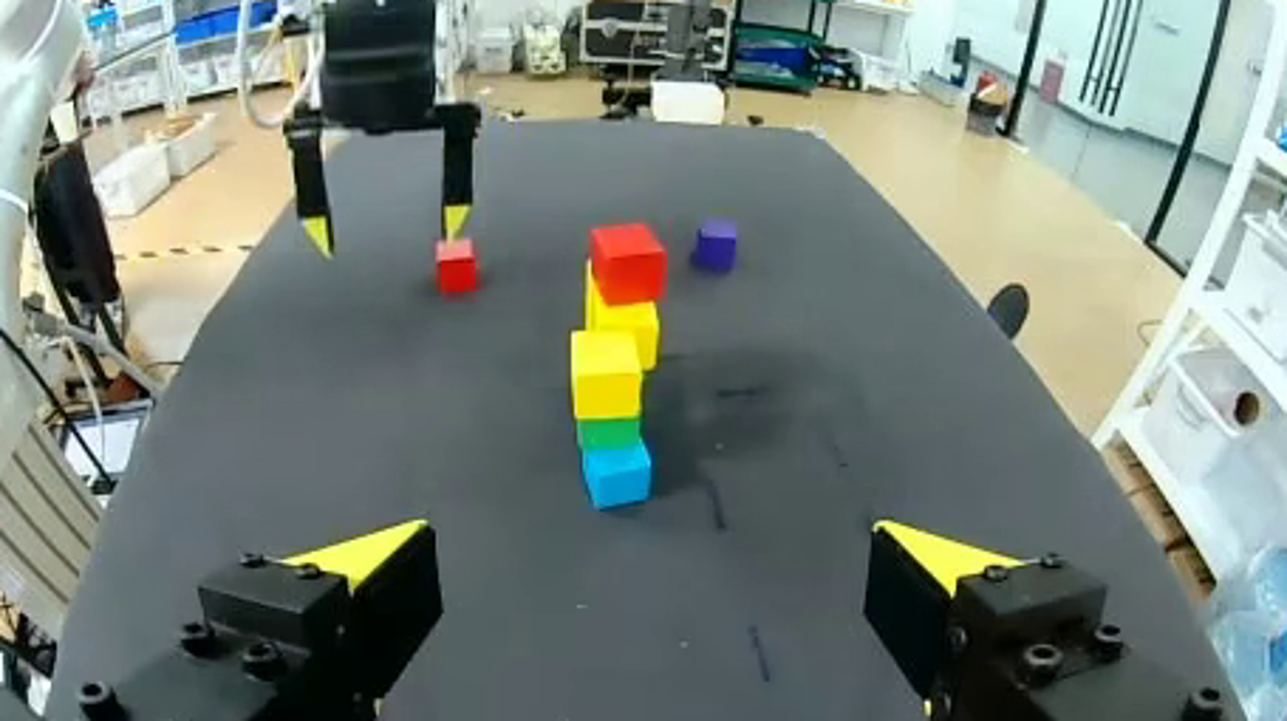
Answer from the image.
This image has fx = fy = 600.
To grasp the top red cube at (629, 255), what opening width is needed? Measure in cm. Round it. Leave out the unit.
4
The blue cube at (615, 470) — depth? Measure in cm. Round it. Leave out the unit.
29
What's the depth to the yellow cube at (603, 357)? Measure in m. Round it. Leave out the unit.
0.27
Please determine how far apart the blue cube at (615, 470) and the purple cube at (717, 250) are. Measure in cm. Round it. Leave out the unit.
26
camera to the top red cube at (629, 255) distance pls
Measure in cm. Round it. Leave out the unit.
29
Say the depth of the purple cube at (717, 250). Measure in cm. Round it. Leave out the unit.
50
